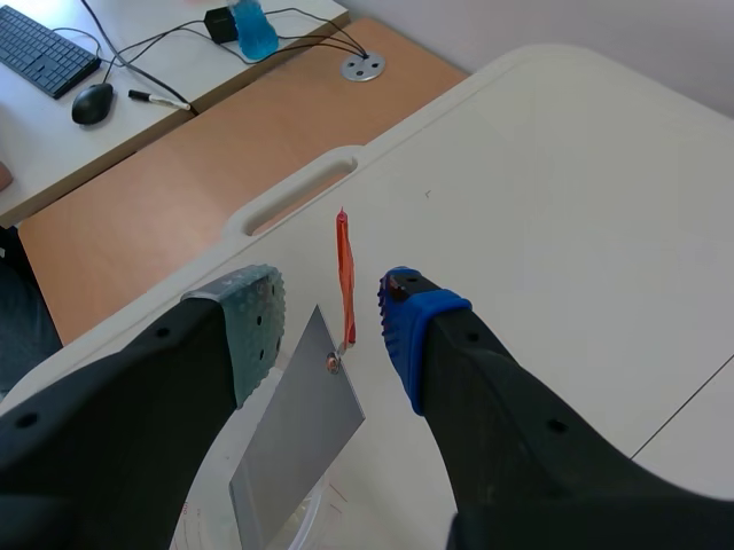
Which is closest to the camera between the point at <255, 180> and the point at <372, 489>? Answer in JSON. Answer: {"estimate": "point at <372, 489>"}
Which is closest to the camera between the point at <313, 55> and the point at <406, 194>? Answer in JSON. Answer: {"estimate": "point at <406, 194>"}
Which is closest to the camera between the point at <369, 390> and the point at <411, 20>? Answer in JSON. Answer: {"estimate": "point at <369, 390>"}
